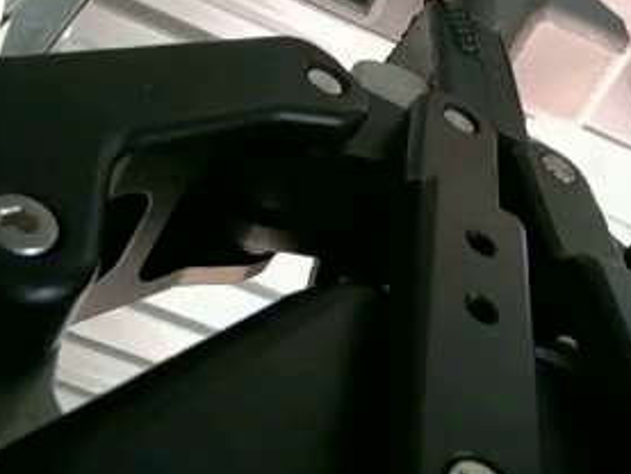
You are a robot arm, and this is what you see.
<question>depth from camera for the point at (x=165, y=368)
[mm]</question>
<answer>Maybe 78 mm.</answer>
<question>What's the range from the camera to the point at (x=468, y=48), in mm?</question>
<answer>Roughly 146 mm.</answer>
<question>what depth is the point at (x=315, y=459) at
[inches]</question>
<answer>The depth is 2.9 in.</answer>
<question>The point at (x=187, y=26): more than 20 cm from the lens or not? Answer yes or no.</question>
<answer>Yes</answer>
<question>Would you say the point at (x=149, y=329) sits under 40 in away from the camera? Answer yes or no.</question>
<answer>Yes</answer>
